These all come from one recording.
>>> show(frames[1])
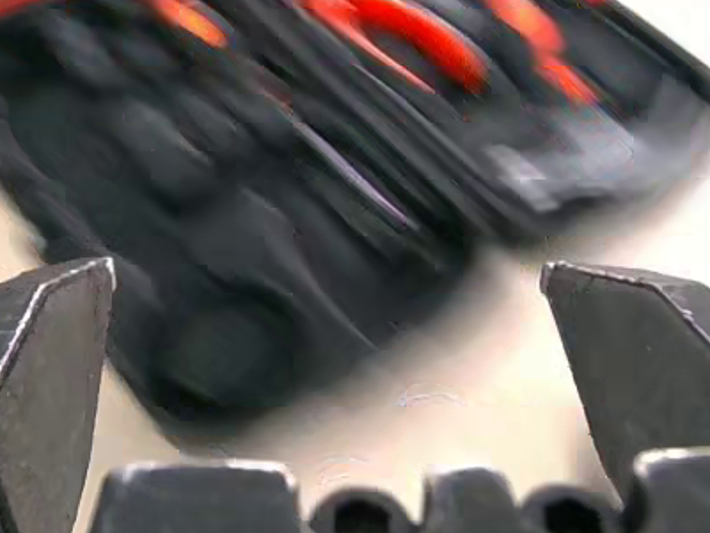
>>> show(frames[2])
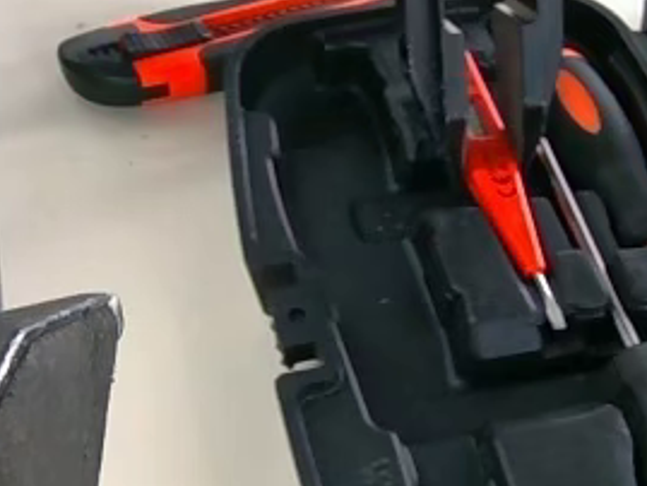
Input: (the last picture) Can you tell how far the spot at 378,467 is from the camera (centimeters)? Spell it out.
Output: Twenty-three centimetres.
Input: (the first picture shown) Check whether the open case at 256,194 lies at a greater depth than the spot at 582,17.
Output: No.
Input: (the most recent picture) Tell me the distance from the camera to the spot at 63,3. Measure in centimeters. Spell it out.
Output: Thirty-seven centimetres.
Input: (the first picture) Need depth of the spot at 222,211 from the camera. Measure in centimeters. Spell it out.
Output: Twenty-six centimetres.
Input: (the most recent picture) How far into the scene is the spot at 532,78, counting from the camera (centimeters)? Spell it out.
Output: Twenty-seven centimetres.
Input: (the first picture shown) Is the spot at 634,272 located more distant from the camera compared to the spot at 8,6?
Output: No.
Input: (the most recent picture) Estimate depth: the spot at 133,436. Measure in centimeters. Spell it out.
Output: Twenty-five centimetres.
